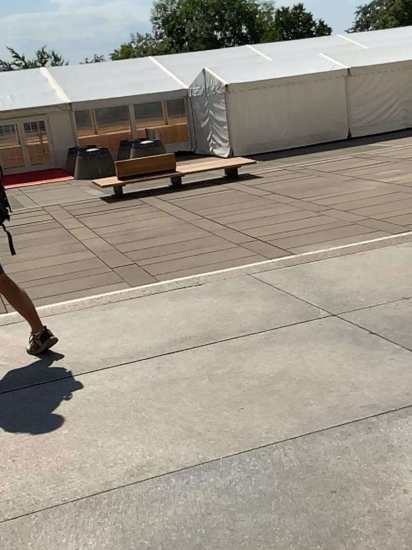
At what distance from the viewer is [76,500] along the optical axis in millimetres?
2896

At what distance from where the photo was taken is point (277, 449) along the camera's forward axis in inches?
122

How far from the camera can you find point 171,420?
353 centimetres

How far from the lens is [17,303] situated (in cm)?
460

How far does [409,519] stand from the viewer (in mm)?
2494

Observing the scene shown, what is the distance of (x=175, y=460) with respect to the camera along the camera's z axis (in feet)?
10.2

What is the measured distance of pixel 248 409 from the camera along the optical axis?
139 inches

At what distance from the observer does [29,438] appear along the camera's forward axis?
356cm
